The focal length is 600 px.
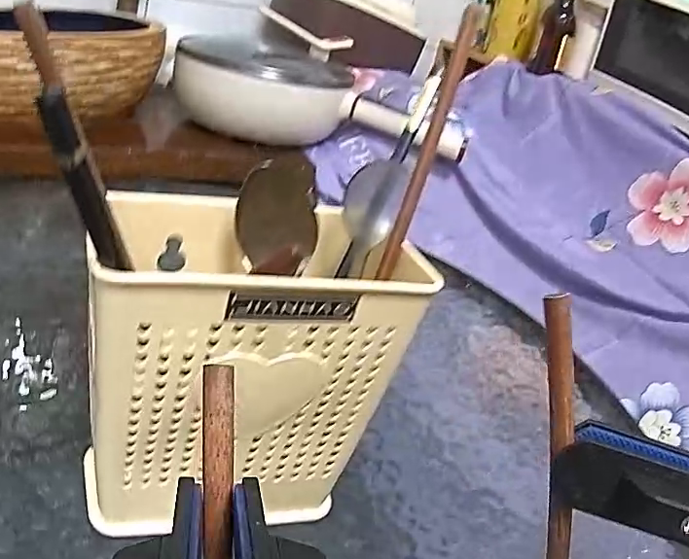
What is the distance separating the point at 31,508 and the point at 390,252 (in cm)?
22.2

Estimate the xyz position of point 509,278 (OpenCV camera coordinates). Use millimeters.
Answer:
(245, -5, 865)

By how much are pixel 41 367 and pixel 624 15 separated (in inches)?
46.47

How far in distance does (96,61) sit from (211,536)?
739 millimetres

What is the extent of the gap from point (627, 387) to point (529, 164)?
42.5 cm

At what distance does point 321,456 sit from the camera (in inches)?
11.38

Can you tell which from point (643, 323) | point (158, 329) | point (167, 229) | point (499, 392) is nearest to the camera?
point (158, 329)

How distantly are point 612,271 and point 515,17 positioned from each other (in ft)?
2.20

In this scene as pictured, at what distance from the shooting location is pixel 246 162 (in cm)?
81.8

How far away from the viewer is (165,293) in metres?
0.20

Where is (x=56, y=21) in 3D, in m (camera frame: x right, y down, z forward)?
(-0.477, -0.471, 0.899)

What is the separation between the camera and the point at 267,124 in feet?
2.75

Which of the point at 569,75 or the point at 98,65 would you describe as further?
the point at 569,75

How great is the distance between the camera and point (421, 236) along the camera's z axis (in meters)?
0.88

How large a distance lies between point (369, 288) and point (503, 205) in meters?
0.71

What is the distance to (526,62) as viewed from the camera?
1188mm

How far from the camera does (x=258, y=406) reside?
247 mm

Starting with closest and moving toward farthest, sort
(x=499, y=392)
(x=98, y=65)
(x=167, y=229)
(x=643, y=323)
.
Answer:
(x=167, y=229), (x=499, y=392), (x=98, y=65), (x=643, y=323)

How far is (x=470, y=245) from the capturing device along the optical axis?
2.894 ft

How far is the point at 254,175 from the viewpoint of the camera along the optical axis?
24.6 centimetres

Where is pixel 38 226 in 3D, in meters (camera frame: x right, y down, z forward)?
(-0.287, -0.056, 0.516)

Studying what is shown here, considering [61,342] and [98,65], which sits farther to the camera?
[98,65]

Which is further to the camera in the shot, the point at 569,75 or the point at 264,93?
the point at 569,75
